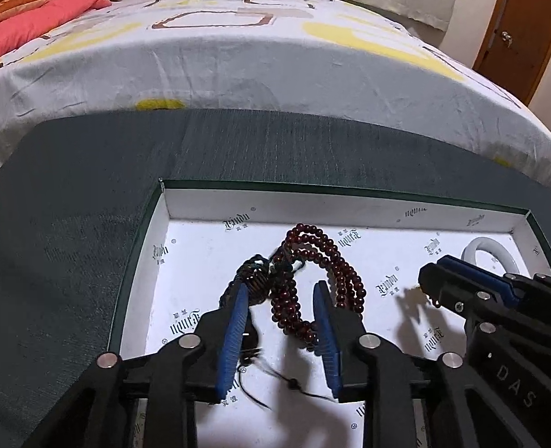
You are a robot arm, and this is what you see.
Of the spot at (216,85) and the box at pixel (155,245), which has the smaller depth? The box at pixel (155,245).
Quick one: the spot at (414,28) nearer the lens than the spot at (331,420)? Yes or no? No.
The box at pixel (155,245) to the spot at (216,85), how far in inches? 9.7 in.
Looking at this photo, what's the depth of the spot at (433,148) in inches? 12.4 in.
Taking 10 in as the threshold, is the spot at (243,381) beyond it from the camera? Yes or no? No.
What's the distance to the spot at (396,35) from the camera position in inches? 20.4 in.
